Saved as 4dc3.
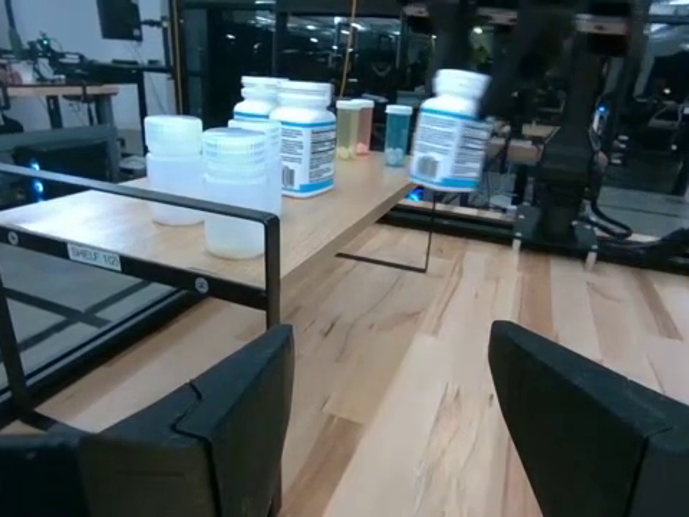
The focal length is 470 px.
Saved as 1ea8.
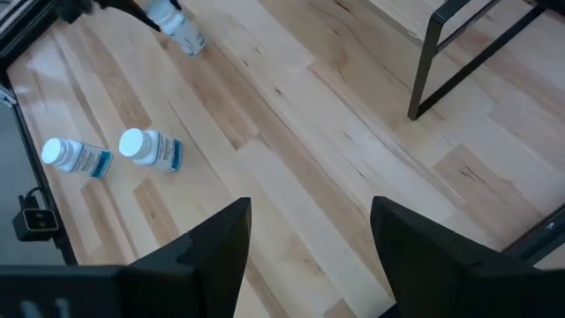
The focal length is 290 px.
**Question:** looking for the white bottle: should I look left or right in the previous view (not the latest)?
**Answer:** Right

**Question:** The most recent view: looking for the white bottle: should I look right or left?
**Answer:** Left

